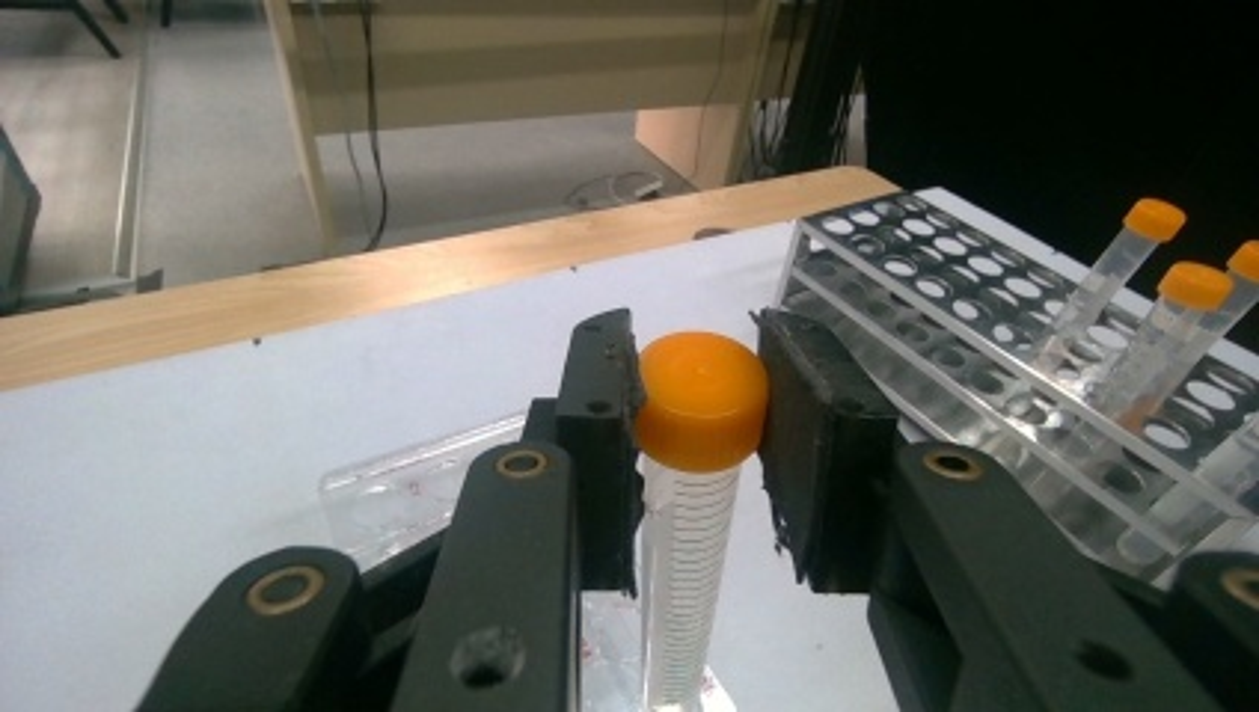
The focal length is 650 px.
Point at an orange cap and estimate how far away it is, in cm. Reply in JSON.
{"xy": [705, 381], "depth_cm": 8.7}
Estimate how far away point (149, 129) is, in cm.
208.0
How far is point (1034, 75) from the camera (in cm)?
107.1
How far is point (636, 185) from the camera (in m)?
2.09
